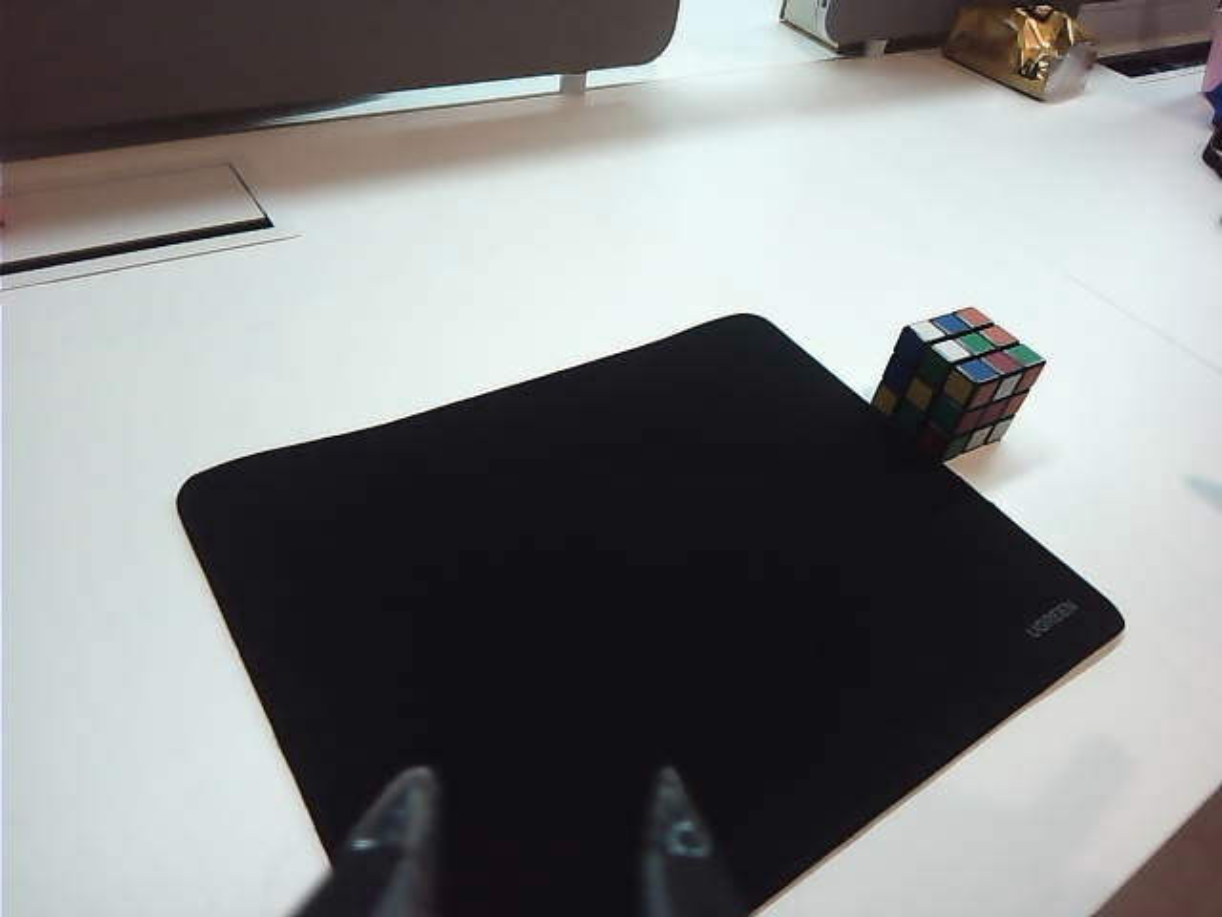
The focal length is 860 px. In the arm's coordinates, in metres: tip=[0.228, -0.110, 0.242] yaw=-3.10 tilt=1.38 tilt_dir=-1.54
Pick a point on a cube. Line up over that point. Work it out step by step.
Cube: pixel (957, 383)
Where the gripper would land: below the image
Error right in the image ≈ 0.197 m
Error up in the image ≈ 0.338 m
Image right, in the arm's axes = (cos(yaw), sin(yaw)) = (cos(-3.10), sin(-3.10)) = (-0.999, -0.042)
Image up, in the arm's axes = (-sin(yaw), cos(yaw)) = (0.042, -0.999)
Move = error right × image right + error up × image up = 0.197 × (-0.999, -0.042) + 0.338 × (0.042, -0.999) = (-0.183, -0.346) m
New position = tip + move = (0.228, -0.110) + (-0.183, -0.346) = (0.045, -0.456) m
Distance to move = √((-0.183)² + (-0.346)²) = 0.391 m
Lined up already (within 0.02 m)? 0.391 ≥ 0.02, so no
